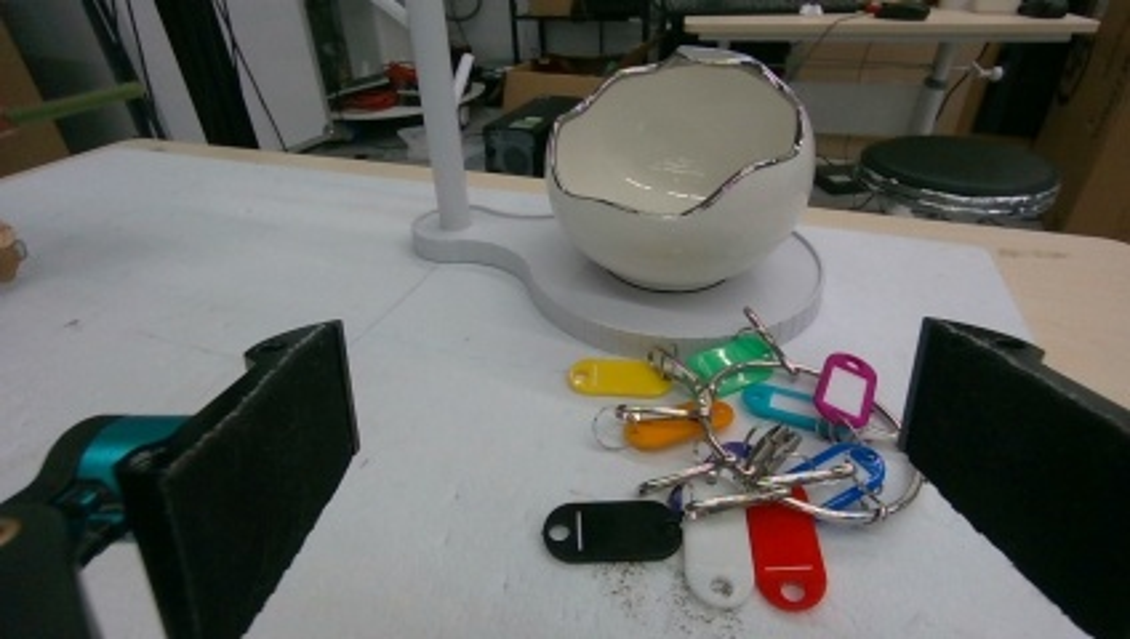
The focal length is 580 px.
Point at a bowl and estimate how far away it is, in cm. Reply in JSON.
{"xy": [680, 171], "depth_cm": 34.0}
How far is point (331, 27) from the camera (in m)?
2.87
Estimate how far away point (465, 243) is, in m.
0.36
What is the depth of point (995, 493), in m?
0.07
